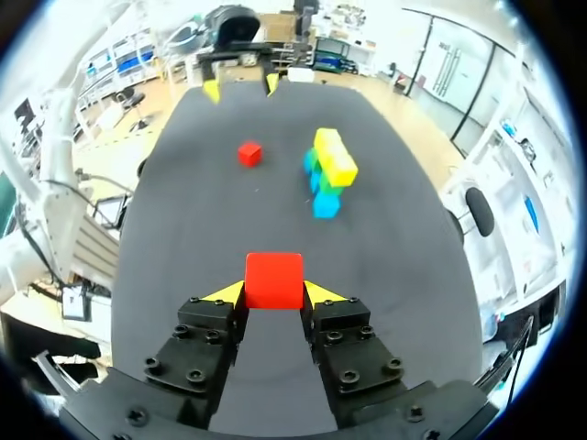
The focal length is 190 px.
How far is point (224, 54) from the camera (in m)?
0.234
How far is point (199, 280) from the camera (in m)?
0.232
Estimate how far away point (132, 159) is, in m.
1.372
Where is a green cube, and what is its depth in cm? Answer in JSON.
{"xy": [326, 188], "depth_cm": 27.4}
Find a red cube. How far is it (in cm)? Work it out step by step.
Location: (249, 151)
Endpoints: (238, 154), (261, 154)
Size in the image = 261 − 238 = 23 px
True size ≈ 4.2 cm
Depth = focal length × true size / size in the image = 190 × 4.2 / 23 = 34.7 cm
